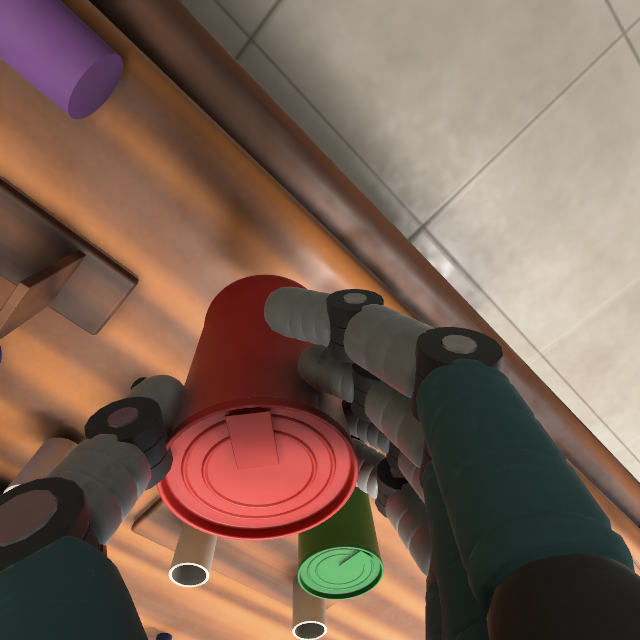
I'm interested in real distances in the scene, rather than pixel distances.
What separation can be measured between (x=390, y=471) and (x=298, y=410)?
0.157 ft

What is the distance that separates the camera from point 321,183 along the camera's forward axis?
0.317 m

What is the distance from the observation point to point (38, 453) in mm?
323

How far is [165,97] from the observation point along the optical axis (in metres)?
0.246

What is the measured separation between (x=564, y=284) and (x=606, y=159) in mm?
344

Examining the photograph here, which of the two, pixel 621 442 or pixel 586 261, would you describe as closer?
pixel 586 261

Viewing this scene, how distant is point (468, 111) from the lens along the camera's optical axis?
937mm

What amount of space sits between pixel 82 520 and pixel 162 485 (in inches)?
1.70

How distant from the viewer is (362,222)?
0.333 m

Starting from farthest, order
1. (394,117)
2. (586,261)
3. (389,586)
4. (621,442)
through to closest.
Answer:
(621,442) → (586,261) → (394,117) → (389,586)

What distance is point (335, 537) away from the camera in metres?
0.294

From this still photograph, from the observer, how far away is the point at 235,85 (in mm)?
285

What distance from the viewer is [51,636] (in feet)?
0.204

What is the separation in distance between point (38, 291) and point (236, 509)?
18.7cm

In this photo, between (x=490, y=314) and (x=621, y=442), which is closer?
(x=490, y=314)

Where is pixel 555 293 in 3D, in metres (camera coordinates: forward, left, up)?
(1.163, -0.708, 0.080)

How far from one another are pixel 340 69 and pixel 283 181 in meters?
0.738

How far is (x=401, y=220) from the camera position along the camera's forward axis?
1.043 meters

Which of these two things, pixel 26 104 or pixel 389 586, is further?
pixel 389 586

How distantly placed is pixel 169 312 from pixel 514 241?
104.7 centimetres

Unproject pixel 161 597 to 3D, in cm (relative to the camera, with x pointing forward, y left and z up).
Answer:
(46.6, 19.1, -33.4)

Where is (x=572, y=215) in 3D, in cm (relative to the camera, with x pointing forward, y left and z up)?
(106.2, -69.3, 28.7)

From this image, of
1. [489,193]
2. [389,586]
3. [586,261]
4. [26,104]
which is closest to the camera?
[26,104]
